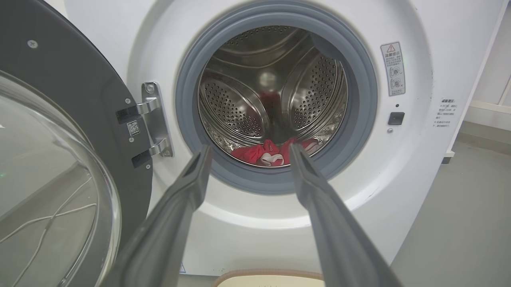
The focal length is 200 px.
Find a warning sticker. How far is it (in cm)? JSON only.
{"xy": [391, 49], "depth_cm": 28.1}
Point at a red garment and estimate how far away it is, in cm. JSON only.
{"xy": [249, 154], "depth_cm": 53.4}
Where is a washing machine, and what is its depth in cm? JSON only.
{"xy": [169, 77], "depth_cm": 31.9}
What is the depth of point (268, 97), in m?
0.705
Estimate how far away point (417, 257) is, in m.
0.586
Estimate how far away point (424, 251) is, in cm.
60.1
